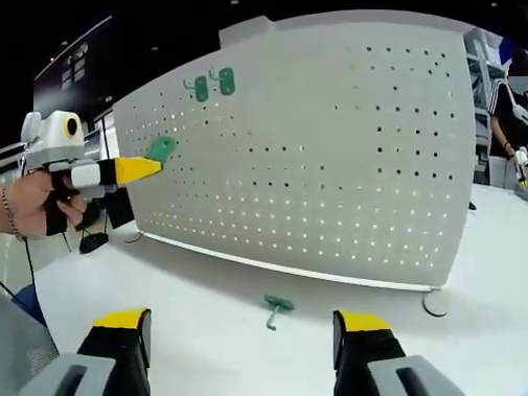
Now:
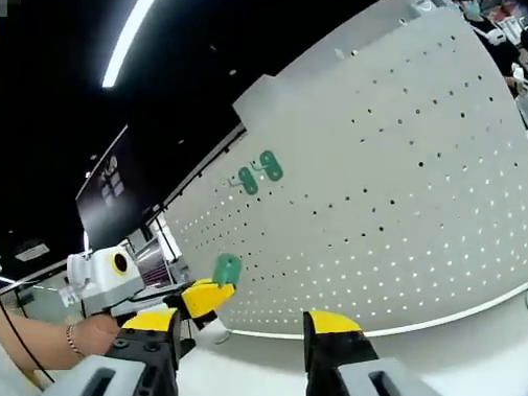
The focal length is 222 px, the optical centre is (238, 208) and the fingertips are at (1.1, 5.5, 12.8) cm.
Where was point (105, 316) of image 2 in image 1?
[43, 173]
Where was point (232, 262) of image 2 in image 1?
[167, 144]
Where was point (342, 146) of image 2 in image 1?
[305, 101]
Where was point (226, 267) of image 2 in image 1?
[160, 147]
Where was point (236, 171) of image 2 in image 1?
[194, 78]
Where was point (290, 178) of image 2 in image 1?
[240, 99]
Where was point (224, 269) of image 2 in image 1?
[158, 148]
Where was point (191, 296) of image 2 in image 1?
[122, 162]
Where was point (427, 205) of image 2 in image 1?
[371, 185]
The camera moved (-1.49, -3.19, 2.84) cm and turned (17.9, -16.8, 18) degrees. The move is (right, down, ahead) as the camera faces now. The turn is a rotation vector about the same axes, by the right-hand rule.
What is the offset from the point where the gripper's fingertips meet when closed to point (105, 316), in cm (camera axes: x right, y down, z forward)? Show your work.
In image 1: (43, 173)
Lens distortion: too large to triangulate
Depth ≈ 18.8 cm
Right of the camera ≈ -14.5 cm
Down from the camera ≈ 11.7 cm
Offset = (right, down, depth) − fingertips = (-14.5, 11.7, 18.8) − (1.1, 5.5, 12.8) = (-15.6, 6.2, 6.0) cm
Between the fingers? no
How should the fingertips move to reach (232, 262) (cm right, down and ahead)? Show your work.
In image 1: (167, 144)
Lens distortion: too large to triangulate
Depth ≈ 20.9 cm
Right of the camera = (x − centre x) × depth / focal length = (232 − 238) × 20.9 / 222 = -0.6 cm
Down from the camera = (y − centre y) × depth / focal length = (262 − 208) × 20.9 / 222 = 5.1 cm
Offset = (right, down, depth) − fingertips = (-0.6, 5.1, 20.9) − (1.1, 5.5, 12.8) = (-1.7, -0.4, 8.1) cm
Between the fingers? no
